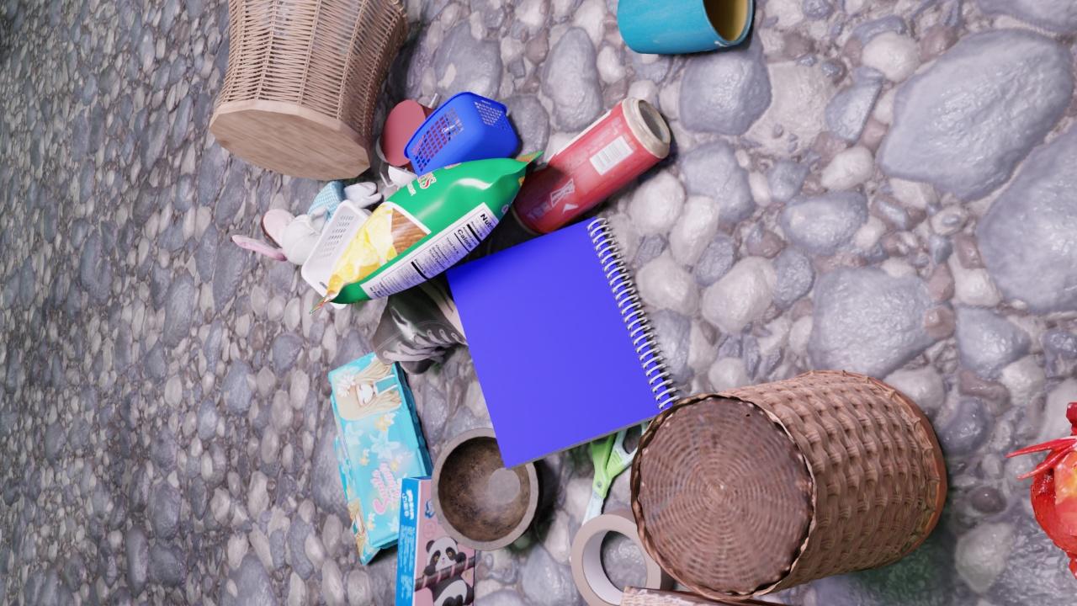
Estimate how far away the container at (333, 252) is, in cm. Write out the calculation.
Edge pixels: (355, 204), (310, 286)
True size ≈ 12.2 cm
Apparent size = √((355 − 310)² + (286 − 204)²) = 94 px
Focal length ≈ 770 px
Depth = focal length × true size ÷ apparent size = 770 × 12.2 ÷ 94 = 99.9 cm
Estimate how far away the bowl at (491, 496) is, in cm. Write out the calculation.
Edge pixels: (485, 428), (485, 551)
True size ≈ 12.8 cm
Apparent size = 551 − 428 = 123 px
Depth = focal length × true size ÷ apparent size = 770 × 12.8 ÷ 123 = 80.1 cm
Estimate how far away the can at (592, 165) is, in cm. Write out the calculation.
Edge pixels: (516, 219), (662, 115)
True size ≈ 17.8 cm
Apparent size = √((662 − 516)² + (219 − 115)²) = 179 px
Depth = focal length × true size ÷ apparent size = 770 × 17.8 ÷ 179 = 76.6 cm
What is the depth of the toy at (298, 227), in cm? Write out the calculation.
Edge pixels: (231, 239), (382, 196)
True size ≈ 21.6 cm
Apparent size = √((382 − 231)² + (239 − 196)²) = 157 px
Depth = focal length × true size ÷ apparent size = 770 × 21.6 ÷ 157 = 105.9 cm
